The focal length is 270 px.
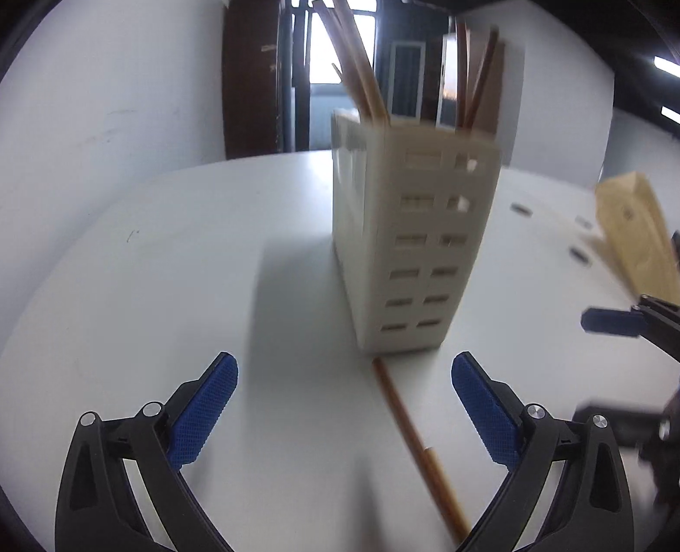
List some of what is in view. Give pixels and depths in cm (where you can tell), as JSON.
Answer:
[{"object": "cream slotted utensil holder", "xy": [409, 239], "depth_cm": 14.5}, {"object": "white counter", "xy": [166, 299], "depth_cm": 24.7}, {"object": "wooden block", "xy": [635, 239]}]

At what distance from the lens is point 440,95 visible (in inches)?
76.77

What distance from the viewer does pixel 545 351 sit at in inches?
7.78

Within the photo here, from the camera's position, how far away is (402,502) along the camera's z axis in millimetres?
113

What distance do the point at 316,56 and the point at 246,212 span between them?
3004 millimetres

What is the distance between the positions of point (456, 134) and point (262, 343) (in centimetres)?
20.5

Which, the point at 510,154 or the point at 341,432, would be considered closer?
the point at 341,432

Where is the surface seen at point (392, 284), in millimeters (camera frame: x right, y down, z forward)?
(32, 5, 164)

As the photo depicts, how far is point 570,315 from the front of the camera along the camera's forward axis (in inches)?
9.18

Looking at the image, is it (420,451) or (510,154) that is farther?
(510,154)

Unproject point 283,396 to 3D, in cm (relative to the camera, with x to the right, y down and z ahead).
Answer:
(-4.1, 8.7, 17.6)

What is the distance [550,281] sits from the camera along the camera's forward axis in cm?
28.7

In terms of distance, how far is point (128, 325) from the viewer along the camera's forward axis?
8.30 inches

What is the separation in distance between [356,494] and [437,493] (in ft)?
0.168

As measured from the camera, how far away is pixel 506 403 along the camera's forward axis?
0.218 ft

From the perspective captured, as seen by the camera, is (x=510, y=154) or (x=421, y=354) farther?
(x=510, y=154)

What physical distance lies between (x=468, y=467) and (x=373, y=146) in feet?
0.674

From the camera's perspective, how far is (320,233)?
35.6 centimetres
